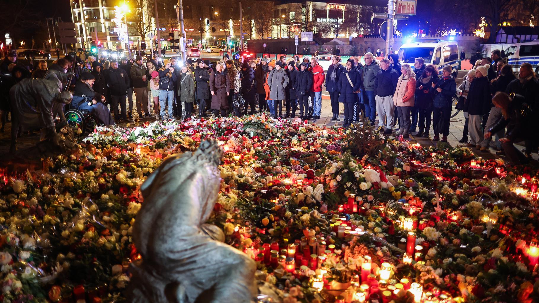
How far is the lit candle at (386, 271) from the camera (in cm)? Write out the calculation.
Opposite edges: (387, 262), (383, 279)
Physical span ≈ 15.7 cm
Span in pixels = √((387 - 383)² + (279 - 262)²) = 17 px
Focal length ≈ 390 px
Distance = focal length · physical span / span in pixels = 390 · 15.7 / 17 = 360.2 cm
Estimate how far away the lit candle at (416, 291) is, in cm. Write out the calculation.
Opposite edges: (415, 282), (415, 302)
Physical span ≈ 16.8 cm
Span in pixels = 302 - 282 = 20 px
Distance = focal length · physical span / span in pixels = 390 · 16.8 / 20 = 327.6 cm
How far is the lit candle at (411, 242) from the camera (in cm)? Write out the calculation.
Opposite edges: (412, 231), (409, 255)
Physical span ≈ 24.2 cm
Span in pixels = √((412 - 409)² + (255 - 231)²) = 24 px
Distance = focal length · physical span / span in pixels = 390 · 24.2 / 24 = 393.2 cm
